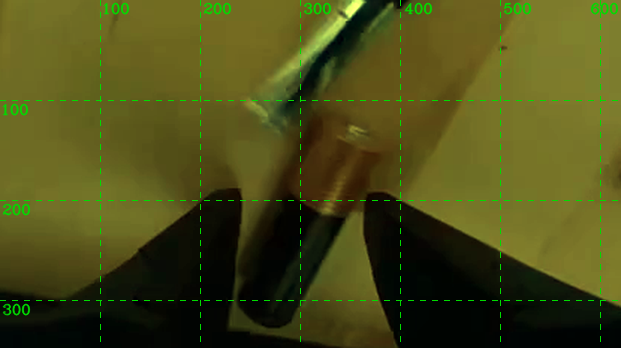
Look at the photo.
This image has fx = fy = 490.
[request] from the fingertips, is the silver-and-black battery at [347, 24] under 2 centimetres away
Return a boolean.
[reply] False
